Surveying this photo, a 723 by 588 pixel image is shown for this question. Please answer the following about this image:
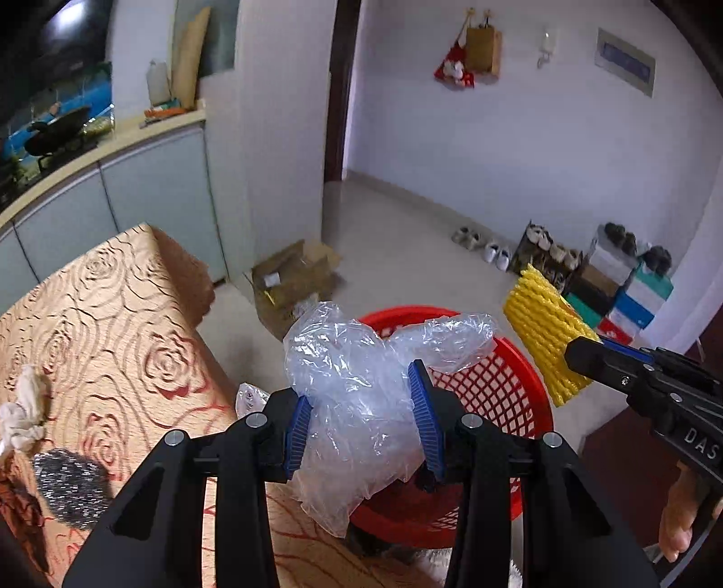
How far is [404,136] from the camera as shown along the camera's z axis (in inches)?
68.03

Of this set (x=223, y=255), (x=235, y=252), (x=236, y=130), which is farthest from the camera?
(x=223, y=255)

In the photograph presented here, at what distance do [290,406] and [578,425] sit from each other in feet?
4.206

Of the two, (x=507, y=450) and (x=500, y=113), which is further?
(x=500, y=113)

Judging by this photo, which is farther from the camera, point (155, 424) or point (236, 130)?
point (236, 130)

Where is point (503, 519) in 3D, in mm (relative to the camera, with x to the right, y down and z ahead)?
(30, 47, 40)

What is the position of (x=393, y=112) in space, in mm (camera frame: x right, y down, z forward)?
(234, -1344, 1660)

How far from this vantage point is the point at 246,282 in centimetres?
106.7

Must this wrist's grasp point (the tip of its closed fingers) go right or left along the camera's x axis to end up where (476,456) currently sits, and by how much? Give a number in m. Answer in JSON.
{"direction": "right", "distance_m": 0.031}

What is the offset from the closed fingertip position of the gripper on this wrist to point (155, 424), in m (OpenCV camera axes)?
(-0.144, 0.052, 0.011)

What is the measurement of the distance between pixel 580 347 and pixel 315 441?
13.0 centimetres

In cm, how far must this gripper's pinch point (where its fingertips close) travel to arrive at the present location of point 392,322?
12.5

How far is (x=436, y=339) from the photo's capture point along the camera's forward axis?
0.396 feet

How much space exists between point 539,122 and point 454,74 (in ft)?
1.852

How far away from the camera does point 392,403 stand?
92 millimetres

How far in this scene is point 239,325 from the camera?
103.9 cm

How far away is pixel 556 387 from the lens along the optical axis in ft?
0.404

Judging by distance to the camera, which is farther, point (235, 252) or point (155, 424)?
point (235, 252)

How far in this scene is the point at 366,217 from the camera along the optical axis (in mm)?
1741

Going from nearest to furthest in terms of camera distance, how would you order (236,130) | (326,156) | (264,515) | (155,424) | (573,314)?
(264,515) → (573,314) → (155,424) → (236,130) → (326,156)

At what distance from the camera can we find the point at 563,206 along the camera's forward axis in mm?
1261

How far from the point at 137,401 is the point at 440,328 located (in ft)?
0.704

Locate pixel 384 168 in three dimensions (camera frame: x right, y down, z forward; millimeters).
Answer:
(181, -1027, 1993)

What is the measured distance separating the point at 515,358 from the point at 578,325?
0.408 ft

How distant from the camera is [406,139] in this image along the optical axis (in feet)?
5.687

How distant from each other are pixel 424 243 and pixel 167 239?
1430mm

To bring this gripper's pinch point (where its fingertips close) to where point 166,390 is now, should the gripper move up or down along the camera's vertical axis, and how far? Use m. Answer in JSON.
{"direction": "down", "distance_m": 0.031}
